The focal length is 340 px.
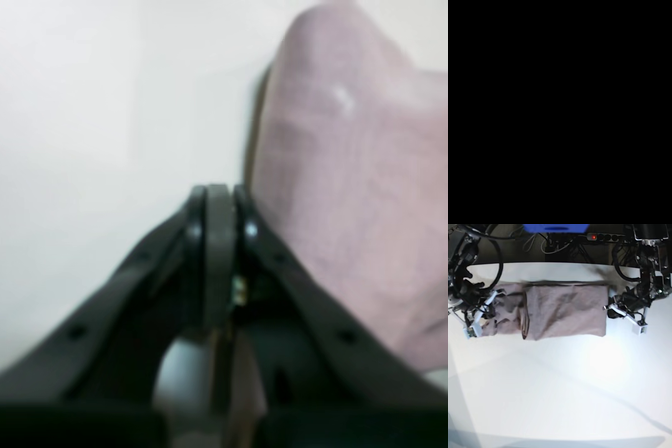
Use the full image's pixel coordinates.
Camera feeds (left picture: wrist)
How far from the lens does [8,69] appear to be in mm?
86

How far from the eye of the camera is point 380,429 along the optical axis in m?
0.041

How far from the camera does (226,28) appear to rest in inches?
4.38

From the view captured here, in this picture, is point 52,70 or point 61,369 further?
point 52,70

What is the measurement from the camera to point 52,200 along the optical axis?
0.094m

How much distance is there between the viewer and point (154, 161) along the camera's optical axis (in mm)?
106

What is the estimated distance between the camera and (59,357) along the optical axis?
55 millimetres

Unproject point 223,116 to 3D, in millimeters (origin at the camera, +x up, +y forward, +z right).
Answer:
(36, 115, 0)

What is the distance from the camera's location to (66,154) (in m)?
0.094

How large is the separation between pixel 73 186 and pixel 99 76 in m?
0.032

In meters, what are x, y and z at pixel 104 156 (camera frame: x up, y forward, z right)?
(0.020, 0.099, -0.035)

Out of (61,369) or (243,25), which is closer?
(61,369)

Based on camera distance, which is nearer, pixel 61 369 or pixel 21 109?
pixel 61 369

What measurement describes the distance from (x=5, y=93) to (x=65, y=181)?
27 mm

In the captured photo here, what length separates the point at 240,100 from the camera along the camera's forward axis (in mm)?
117

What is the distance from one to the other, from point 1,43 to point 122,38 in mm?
31

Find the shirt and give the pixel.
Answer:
[418,205]
